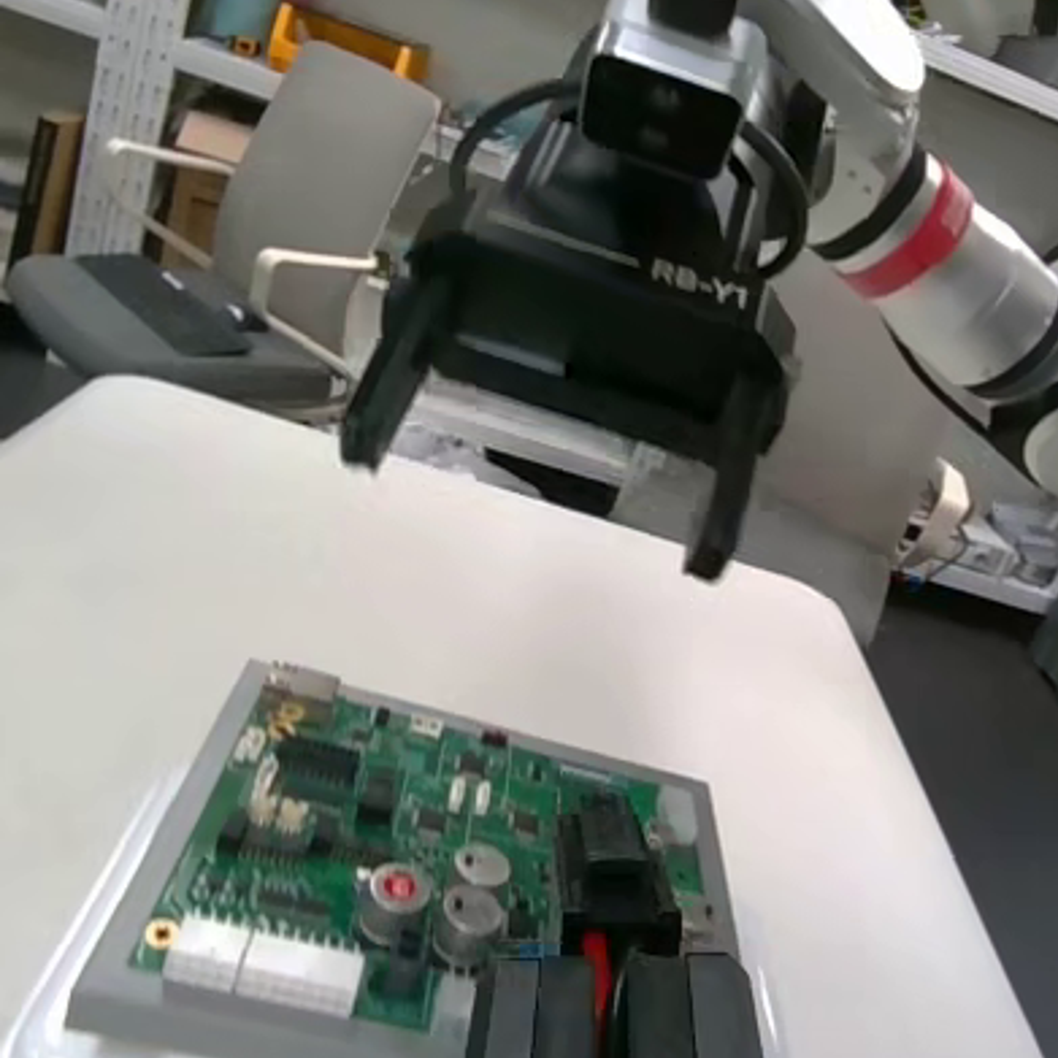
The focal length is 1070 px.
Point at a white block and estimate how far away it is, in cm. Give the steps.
Pixel: (277, 972)
Endpoints: (243, 963), (357, 985)
Size in the image = √((357 - 243)² + (985 - 963)²) = 116 px
Real size ≈ 3.0 cm
Depth = focal length · real size / size in the image = 1070 · 3.0 / 116 = 27.7 cm
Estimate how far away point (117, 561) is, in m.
0.69
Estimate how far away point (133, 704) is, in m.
0.57
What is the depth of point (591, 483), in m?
2.68
